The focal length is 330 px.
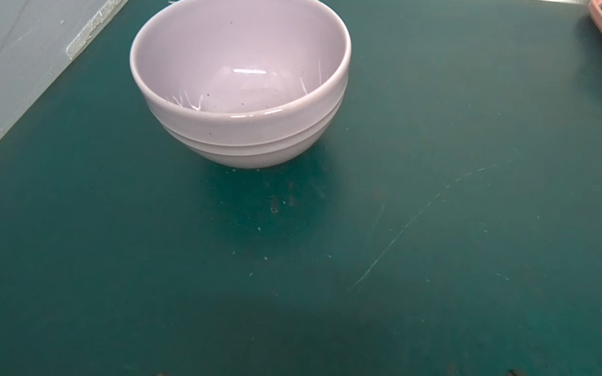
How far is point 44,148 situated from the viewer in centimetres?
23.8

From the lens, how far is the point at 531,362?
0.135m

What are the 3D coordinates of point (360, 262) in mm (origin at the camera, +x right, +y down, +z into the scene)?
(32, 37, 171)

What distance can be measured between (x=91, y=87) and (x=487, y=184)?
0.296 meters

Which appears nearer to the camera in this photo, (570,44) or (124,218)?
(124,218)

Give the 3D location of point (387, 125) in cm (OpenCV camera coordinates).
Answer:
(6.2, -4.1, 23.2)

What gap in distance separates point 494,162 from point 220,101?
0.187 m

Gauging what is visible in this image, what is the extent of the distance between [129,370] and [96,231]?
79mm

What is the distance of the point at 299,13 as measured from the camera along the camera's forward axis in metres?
0.215

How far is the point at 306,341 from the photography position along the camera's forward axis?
0.492 ft

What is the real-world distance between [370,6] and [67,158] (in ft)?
0.934

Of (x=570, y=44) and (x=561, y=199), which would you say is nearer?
(x=561, y=199)

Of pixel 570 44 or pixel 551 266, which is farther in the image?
pixel 570 44

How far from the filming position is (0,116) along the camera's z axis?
31.1 centimetres

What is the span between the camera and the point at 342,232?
0.598 feet

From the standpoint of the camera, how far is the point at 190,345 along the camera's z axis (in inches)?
6.05

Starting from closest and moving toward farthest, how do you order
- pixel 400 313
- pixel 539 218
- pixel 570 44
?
1. pixel 400 313
2. pixel 539 218
3. pixel 570 44

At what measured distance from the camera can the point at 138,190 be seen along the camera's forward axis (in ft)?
0.689

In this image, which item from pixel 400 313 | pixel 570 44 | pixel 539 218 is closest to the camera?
pixel 400 313

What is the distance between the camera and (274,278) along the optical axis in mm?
170

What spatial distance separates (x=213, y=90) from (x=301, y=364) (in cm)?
17.5

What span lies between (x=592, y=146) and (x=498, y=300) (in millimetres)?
140

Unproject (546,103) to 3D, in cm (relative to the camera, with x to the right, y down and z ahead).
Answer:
(18.6, -6.0, 23.5)
